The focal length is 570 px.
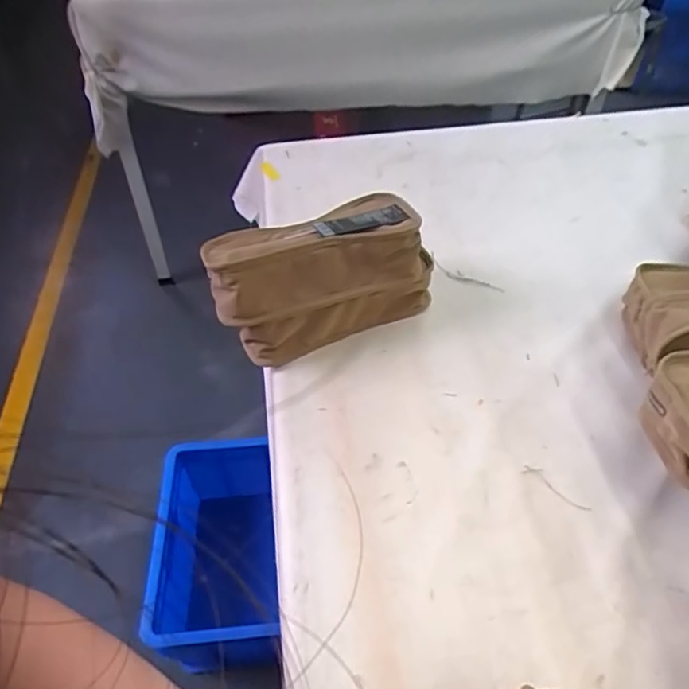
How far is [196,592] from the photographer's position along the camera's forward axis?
3.398 feet

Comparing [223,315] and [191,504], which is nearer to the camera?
[223,315]

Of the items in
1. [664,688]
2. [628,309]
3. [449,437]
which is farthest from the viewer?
[628,309]

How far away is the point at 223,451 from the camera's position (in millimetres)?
1116

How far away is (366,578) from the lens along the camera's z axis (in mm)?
391

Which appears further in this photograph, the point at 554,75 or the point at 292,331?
the point at 554,75

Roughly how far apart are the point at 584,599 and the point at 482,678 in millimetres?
89

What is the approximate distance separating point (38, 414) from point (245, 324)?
1317mm

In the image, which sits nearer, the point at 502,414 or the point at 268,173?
the point at 502,414

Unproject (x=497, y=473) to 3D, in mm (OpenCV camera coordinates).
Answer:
(119, 100, 444)

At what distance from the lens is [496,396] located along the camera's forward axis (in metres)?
0.499

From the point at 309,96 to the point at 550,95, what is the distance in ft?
1.920

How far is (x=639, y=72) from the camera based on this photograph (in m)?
2.091

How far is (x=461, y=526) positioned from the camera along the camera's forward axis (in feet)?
1.365

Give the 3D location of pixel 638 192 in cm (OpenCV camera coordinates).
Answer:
(35.4, -18.4, 69.0)

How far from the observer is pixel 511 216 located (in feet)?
2.201

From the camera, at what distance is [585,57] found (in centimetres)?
129.8

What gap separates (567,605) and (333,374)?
25.7 cm

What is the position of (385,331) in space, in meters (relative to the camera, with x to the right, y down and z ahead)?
(0.040, -0.013, 0.555)

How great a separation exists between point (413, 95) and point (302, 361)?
1.043 meters

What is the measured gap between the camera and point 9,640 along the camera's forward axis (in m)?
0.344

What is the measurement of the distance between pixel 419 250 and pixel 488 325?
0.347 ft

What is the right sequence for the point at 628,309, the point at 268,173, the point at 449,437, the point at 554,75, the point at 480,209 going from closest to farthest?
the point at 449,437 → the point at 628,309 → the point at 480,209 → the point at 268,173 → the point at 554,75
